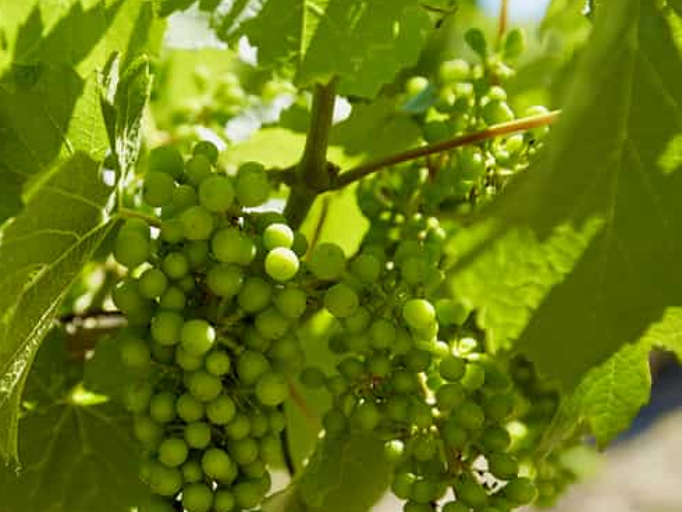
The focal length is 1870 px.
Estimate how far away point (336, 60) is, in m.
0.628
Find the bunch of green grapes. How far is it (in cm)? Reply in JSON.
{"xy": [447, 121], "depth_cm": 73.2}
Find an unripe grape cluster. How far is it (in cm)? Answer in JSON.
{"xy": [436, 419], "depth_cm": 65.8}
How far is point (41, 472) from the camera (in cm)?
77.5
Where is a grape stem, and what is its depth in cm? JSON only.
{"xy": [448, 146], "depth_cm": 68.0}
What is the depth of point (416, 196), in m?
0.734
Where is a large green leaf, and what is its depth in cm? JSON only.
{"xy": [52, 258], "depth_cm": 62.6}
